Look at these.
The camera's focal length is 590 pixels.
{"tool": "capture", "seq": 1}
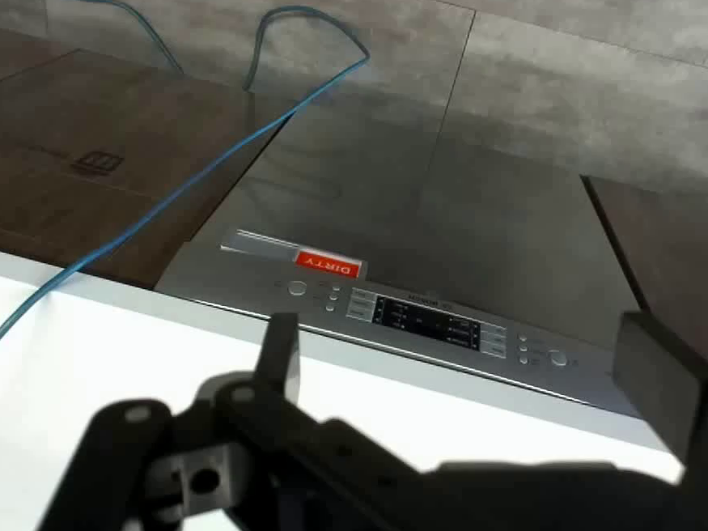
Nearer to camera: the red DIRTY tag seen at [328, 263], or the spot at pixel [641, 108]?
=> The red DIRTY tag seen at [328, 263].
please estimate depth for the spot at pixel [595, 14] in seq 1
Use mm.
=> 1133 mm.
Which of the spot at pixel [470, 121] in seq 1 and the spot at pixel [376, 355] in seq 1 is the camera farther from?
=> The spot at pixel [470, 121] in seq 1.
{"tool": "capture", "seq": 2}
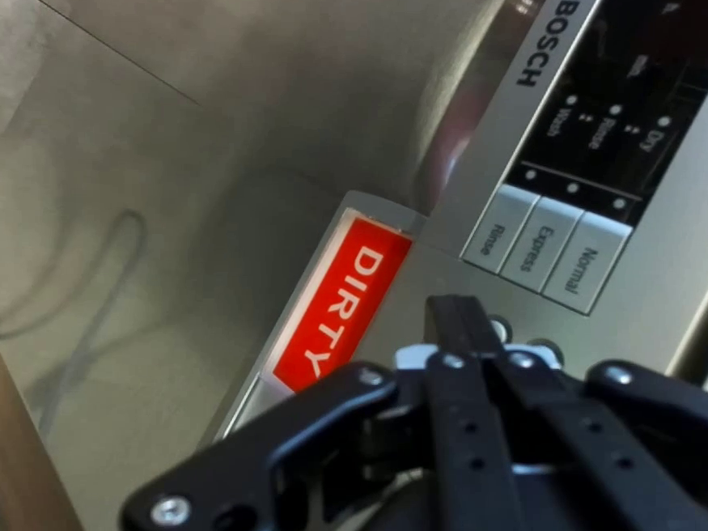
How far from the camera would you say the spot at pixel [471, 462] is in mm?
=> 89 mm.
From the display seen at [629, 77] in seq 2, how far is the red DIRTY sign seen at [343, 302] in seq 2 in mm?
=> 131 mm.
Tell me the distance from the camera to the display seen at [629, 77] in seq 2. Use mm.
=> 194 mm.
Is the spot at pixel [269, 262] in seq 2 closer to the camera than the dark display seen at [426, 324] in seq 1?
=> Yes.
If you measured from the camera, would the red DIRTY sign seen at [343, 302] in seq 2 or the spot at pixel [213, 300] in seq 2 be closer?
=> The red DIRTY sign seen at [343, 302] in seq 2.
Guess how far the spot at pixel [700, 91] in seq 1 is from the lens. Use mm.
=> 1170 mm.
